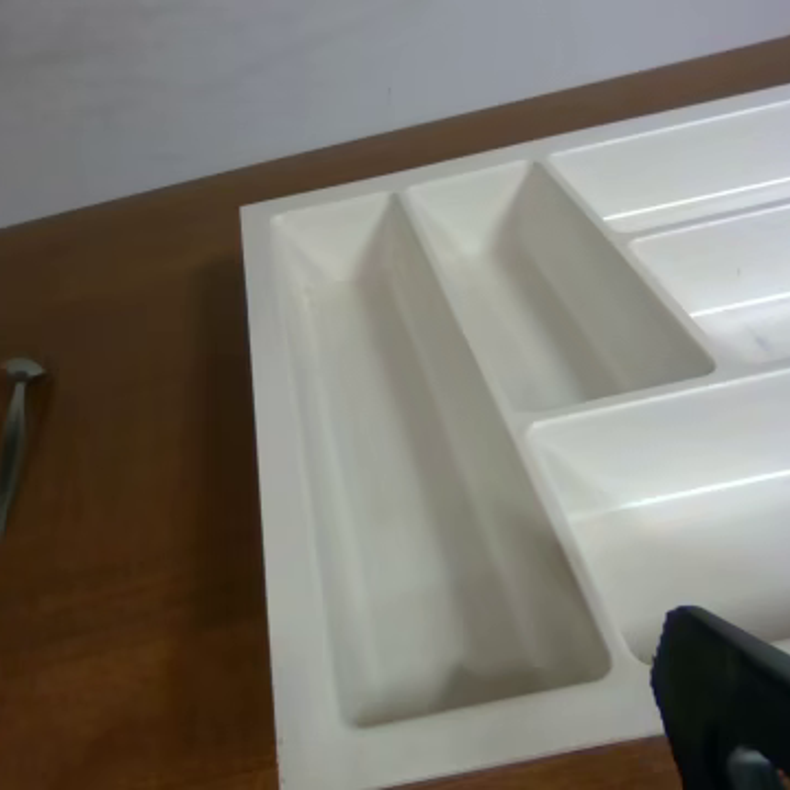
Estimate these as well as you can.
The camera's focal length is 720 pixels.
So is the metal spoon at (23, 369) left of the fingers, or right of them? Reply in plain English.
To grasp the metal spoon at (23, 369), the jaws have to slide left.

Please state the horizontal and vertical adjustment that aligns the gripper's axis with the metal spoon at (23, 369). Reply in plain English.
The sideways and vertical offset from the gripper's axis to the metal spoon at (23, 369) is 0.182 metres to the left and 0.100 metres down.

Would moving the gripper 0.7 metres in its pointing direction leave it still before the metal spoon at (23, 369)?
no

